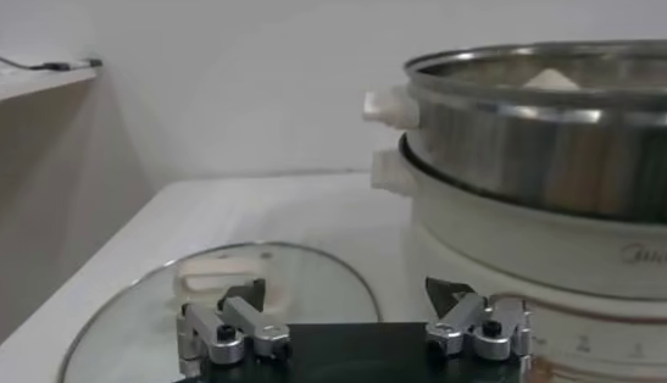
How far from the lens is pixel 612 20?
1.988 ft

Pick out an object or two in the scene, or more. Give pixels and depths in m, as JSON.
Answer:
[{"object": "steamer", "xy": [566, 146], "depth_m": 0.224}]

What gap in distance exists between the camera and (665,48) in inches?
15.34

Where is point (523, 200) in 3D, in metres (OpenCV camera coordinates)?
(0.117, 0.006, 0.249)

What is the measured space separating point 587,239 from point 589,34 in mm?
522

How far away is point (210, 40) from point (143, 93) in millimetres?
150

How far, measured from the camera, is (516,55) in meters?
0.44

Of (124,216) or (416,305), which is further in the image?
(124,216)

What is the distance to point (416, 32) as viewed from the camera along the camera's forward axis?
632mm

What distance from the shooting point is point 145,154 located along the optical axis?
2.342 feet

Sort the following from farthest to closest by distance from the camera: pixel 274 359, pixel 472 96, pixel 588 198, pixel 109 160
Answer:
1. pixel 109 160
2. pixel 472 96
3. pixel 588 198
4. pixel 274 359

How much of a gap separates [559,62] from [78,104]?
28.64 inches

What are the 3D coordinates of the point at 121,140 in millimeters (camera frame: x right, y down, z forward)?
(-380, -90, 705)

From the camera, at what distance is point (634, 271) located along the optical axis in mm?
239

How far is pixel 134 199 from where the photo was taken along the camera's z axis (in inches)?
29.38

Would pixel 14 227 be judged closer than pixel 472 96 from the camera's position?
No

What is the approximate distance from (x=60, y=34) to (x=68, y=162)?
0.22 metres

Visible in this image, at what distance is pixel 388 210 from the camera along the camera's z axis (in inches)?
22.70
